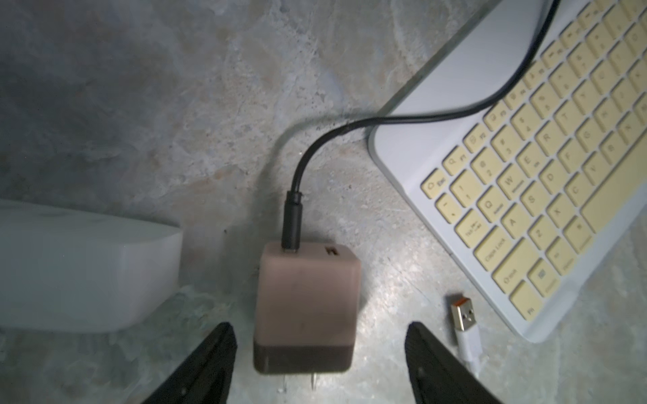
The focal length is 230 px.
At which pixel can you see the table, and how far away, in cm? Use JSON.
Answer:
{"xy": [175, 105], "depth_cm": 10.4}

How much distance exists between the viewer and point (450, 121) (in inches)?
4.75

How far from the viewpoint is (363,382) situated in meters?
0.121

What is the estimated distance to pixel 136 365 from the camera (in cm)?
10.4

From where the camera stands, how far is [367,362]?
0.121 m

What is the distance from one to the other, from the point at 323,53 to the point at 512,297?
162mm

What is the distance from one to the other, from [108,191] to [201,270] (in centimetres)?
5.2

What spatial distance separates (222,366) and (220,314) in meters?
0.030

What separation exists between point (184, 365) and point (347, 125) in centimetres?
10.7

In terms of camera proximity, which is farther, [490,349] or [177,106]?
[490,349]

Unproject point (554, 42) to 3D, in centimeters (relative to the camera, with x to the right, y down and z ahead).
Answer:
(13.3, -8.7, 12.9)

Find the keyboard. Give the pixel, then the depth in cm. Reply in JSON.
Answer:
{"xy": [524, 196], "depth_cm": 12.8}

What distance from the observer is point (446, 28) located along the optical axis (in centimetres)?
12.3

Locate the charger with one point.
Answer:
(306, 297)

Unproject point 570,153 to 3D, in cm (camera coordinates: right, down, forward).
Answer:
(14.6, -2.9, 13.2)

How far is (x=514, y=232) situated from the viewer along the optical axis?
0.128 meters

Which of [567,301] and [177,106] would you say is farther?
[567,301]

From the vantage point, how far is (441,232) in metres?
0.122

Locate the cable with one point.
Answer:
(402, 120)

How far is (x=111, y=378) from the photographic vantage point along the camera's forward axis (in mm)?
102
